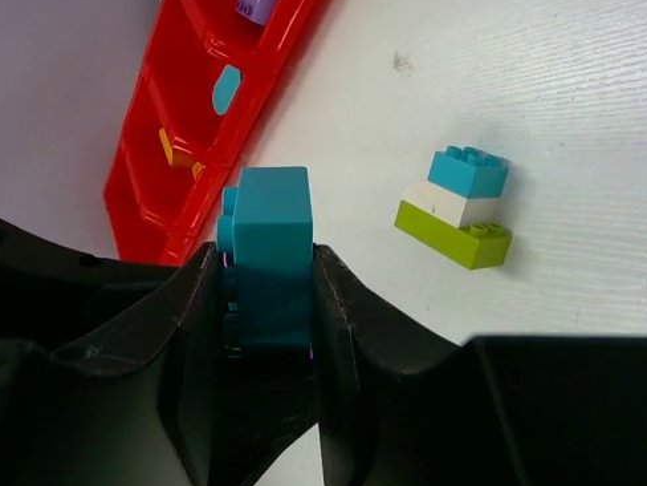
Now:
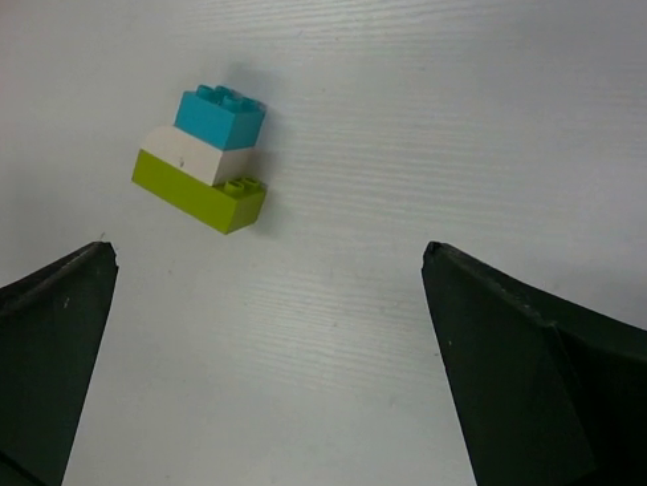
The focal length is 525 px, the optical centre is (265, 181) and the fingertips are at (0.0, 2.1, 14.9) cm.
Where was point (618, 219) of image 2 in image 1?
out of view
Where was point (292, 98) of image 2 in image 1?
[533, 154]
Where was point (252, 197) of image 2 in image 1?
[497, 240]
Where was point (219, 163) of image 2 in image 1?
[464, 208]
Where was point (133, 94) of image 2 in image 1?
[398, 158]
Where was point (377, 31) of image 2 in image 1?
[611, 87]
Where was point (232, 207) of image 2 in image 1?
[475, 246]
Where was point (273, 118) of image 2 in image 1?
[517, 172]
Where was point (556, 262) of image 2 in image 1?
out of view
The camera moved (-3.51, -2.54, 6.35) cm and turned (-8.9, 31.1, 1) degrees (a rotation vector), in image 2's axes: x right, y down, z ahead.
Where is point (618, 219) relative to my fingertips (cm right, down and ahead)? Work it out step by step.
In image 1: out of view, so can't triangulate
Depth by eye ≈ 20.7 cm
Right of the camera ≈ 14.1 cm
Down from the camera ≈ 1.5 cm
From the fingertips = (right, down, depth) - fingertips = (14.1, 1.5, 20.7) - (0.0, 2.1, 14.9) = (14.1, -0.6, 5.8) cm
Would the fingertips close on that exact spot? no
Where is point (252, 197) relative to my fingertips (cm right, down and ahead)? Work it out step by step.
In image 1: (497, 240)
Lens distortion: small
Corrected for the turn = (497, 240) rotated by (8.9, -31.1, -1) degrees = (197, 154)
Parallax in x = 197 - 252 = -55 px
Pixels from centre = 197 - 265 = -68 px
Depth = (focal length · move right - pixels from centre · move ahead) / parallax = (525 · (-3.51) - (-68) · 6.35) / (-55) = (-1842.75 - (-431.8)) / (-55) = -1410.95 / (-55) = 25.7 cm
Right of the camera = (x - centre x) · depth / focal length = (252 - 265) · 25.7 / 525 = -0.6 cm
Down from the camera = (y - centre y) · depth / focal length = (197 - 181) · 25.7 / 525 = 0.8 cm
From the fingertips = (right, down, depth) - fingertips = (-0.6, 0.8, 25.7) - (0.0, 2.1, 14.9) = (-0.6, -1.3, 10.8) cm
Would the fingertips close on that exact spot? no
